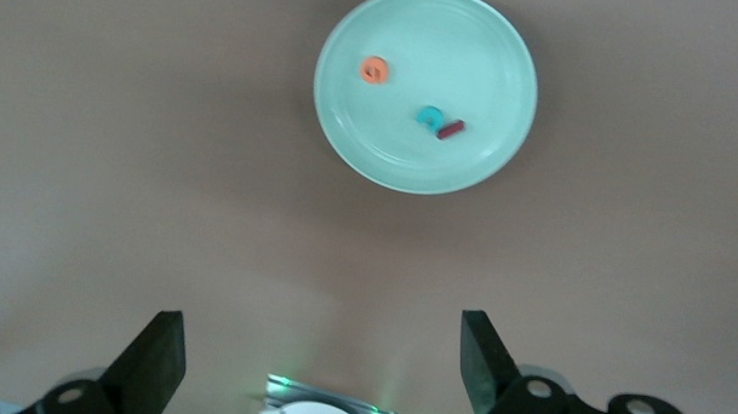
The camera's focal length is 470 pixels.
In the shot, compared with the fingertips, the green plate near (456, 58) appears higher.
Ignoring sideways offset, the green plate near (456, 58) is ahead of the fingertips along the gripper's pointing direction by 27.1 cm.
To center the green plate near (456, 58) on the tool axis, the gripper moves 10.2 cm to the right and 11.5 cm up.
